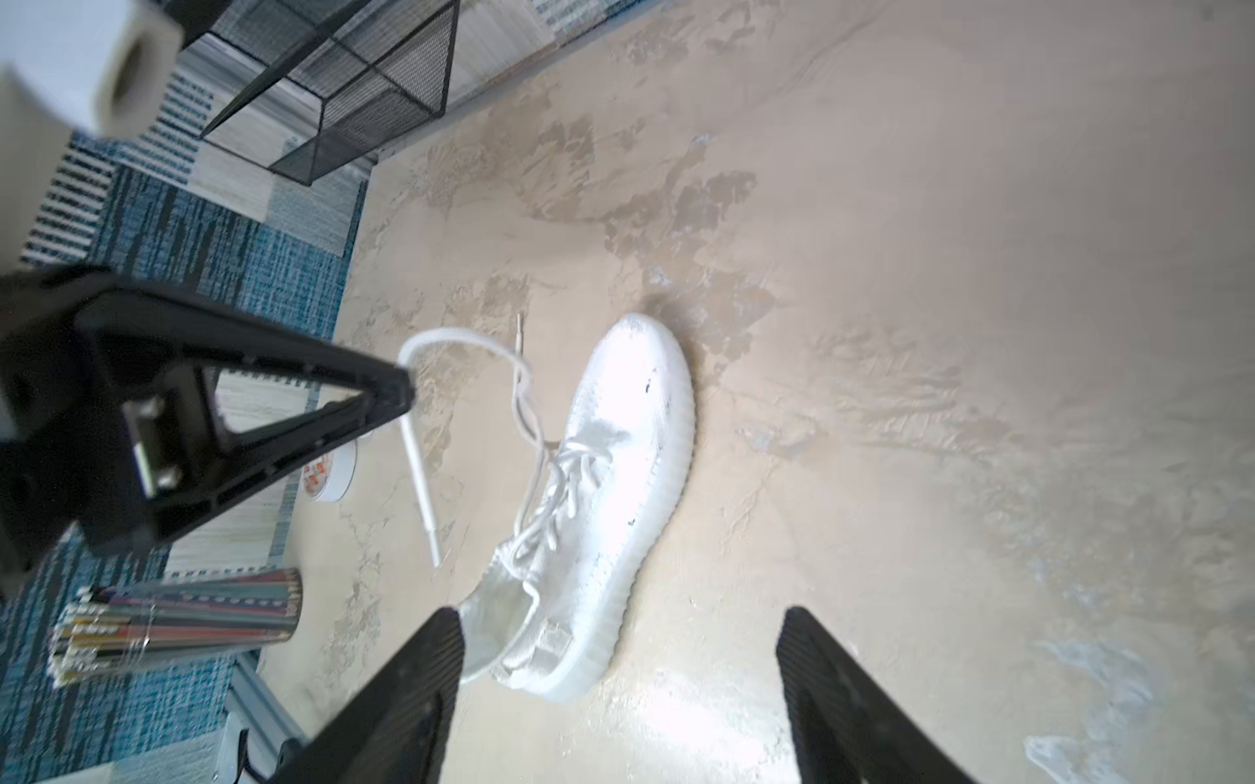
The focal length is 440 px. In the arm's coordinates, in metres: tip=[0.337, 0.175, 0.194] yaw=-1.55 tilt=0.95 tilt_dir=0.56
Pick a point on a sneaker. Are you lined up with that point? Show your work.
Sneaker: pixel (542, 611)
Spot straight below the gripper: (815, 576)
Gap right in the image ≈ -0.134 m
Gap up in the image ≈ -0.018 m
Image right, in the arm's axes = (cos(yaw), sin(yaw)) = (cos(-1.55), sin(-1.55)) = (0.021, -1.000)
Image up, in the arm's axes = (-sin(yaw), cos(yaw)) = (1.000, 0.021)
Move = gap right * image right + gap up * image up = -0.134 * (0.021, -1.000) + (-0.018) * (1.000, 0.021) = (-0.021, 0.134) m
New position = tip + move = (0.337, 0.175) + (-0.021, 0.134) = (0.316, 0.309) m
Distance to move = sqrt((-0.021)^2 + 0.134^2) = 0.136 m
Lined up (within 0.02 m)? 0.136 >= 0.02, so no
